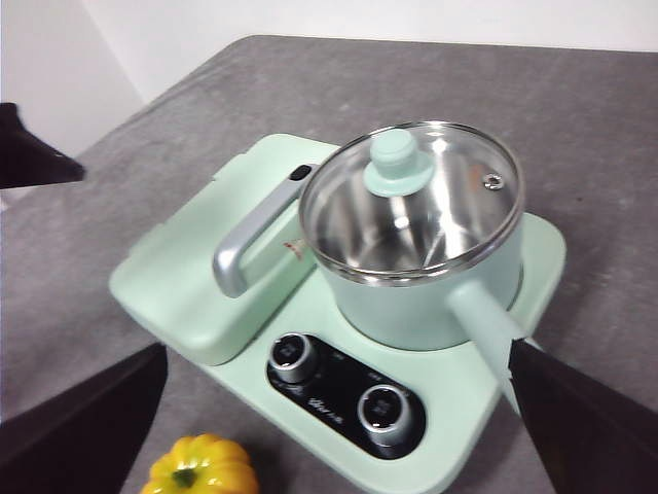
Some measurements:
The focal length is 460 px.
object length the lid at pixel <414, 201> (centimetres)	14.6
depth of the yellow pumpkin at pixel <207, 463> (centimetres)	33.1
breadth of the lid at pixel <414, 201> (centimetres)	9.8
